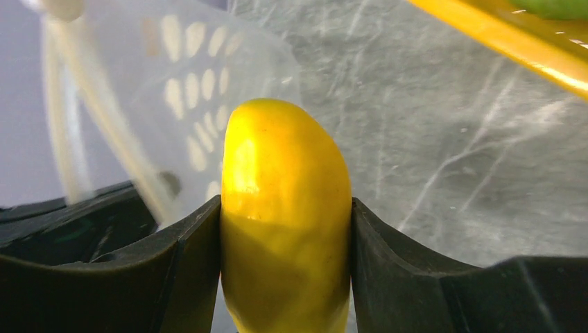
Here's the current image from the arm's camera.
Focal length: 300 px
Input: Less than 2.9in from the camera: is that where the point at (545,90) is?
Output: No.
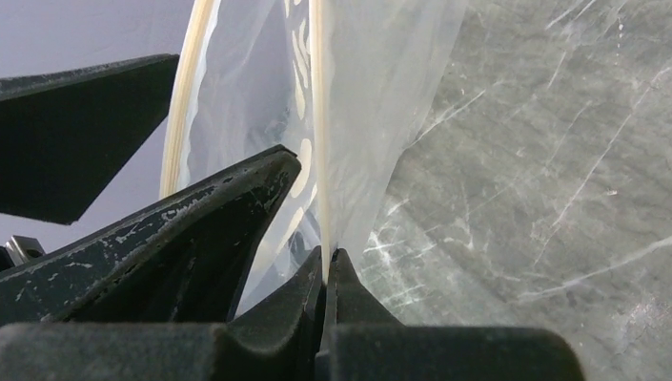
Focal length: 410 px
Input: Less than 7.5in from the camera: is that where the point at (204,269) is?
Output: Yes.
